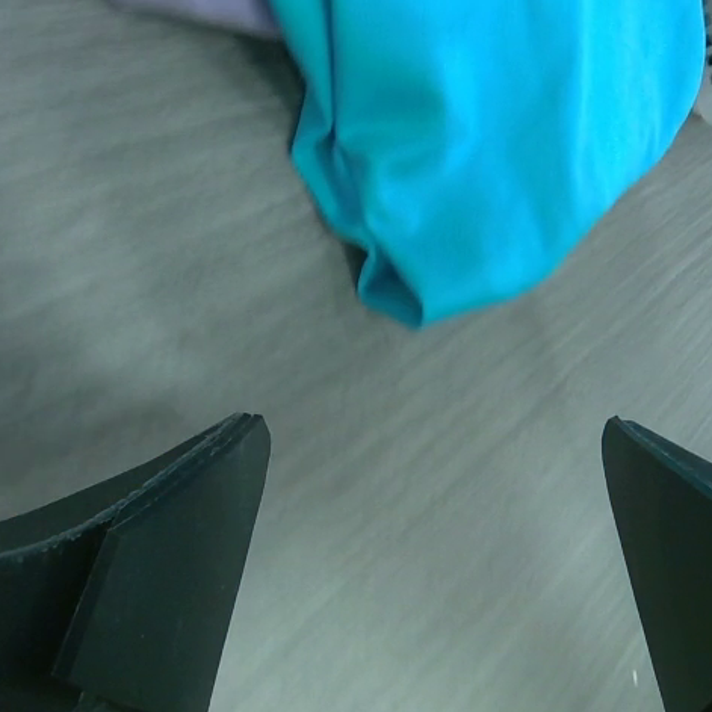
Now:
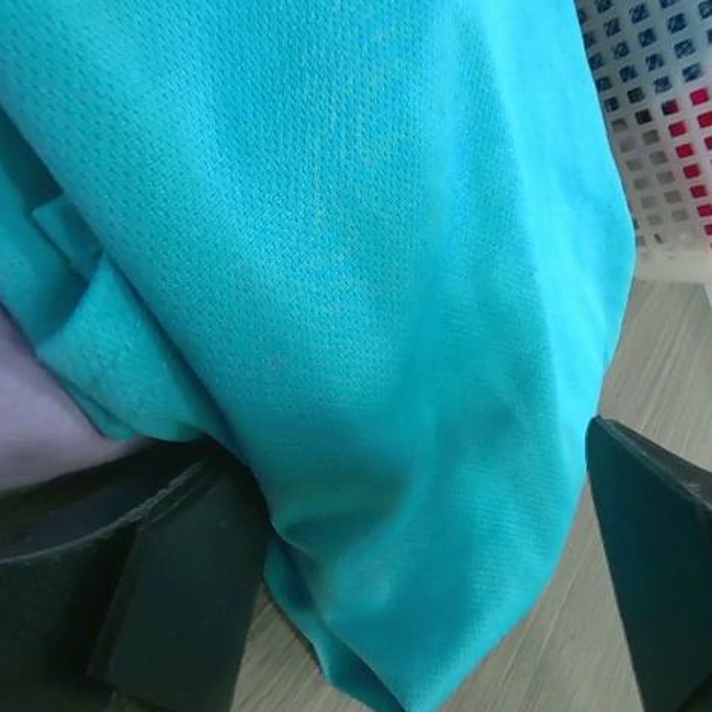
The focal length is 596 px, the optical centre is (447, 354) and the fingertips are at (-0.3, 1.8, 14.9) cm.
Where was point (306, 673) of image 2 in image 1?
[343, 294]
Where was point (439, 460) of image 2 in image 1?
[475, 139]
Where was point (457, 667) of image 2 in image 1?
[464, 291]
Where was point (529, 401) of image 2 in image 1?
[553, 113]
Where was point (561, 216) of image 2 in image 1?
out of view
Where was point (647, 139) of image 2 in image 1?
out of view
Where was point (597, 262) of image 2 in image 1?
[664, 58]
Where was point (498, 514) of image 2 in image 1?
[514, 200]
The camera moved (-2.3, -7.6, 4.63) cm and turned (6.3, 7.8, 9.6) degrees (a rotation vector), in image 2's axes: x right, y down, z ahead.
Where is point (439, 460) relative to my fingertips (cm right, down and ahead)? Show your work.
In image 1: (475, 139)
Lens distortion: small
Corrected for the turn = (475, 139) rotated by (-6.3, -7.8, -9.6) degrees = (364, 214)
Shift in y = 214 − 460 = -246 px
Pixels from centre = 214 − 354 = -140 px
Depth = (focal length × move down − pixels from centre × move ahead) ÷ shift = (596 × (-7.6) − (-140) × 4.63) ÷ (-246) = (-4529.6 − (-648.2)) ÷ (-246) = -3881.4 ÷ (-246) = 15.8 cm
Right of the camera = (x − centre x) × depth ÷ focal length = (439 − 447) × 15.8 ÷ 596 = -0.2 cm
Down from the camera = (y − centre y) × depth ÷ focal length = (460 − 354) × 15.8 ÷ 596 = 2.8 cm
From the fingertips = (right, down, depth) − fingertips = (-0.2, 2.8, 15.8) − (-0.3, 1.8, 14.9) = (0.1, 1.0, 0.9) cm
Would closing now pinch that exact spot? maybe
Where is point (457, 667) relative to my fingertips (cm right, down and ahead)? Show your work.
In image 1: (464, 291)
Lens distortion: small
Corrected for the turn = (464, 291) rotated by (-6.3, -7.8, -9.6) degrees = (378, 361)
Shift in y = 361 − 667 = -306 px
Pixels from centre = 361 − 354 = 7 px
Depth = (focal length × move down − pixels from centre × move ahead) ÷ shift = (596 × (-7.6) − 7 × 4.63) ÷ (-306) = (-4529.6 − 32.41) ÷ (-306) = -4562.01 ÷ (-306) = 14.9 cm
Right of the camera = (x − centre x) × depth ÷ focal length = (457 − 447) × 14.9 ÷ 596 = 0.2 cm
Down from the camera = (y − centre y) × depth ÷ focal length = (667 − 354) × 14.9 ÷ 596 = 7.8 cm
From the fingertips = (right, down, depth) − fingertips = (0.2, 7.8, 14.9) − (-0.3, 1.8, 14.9) = (0.5, 6.0, 0.0) cm
Would closing now pinch that exact spot? no
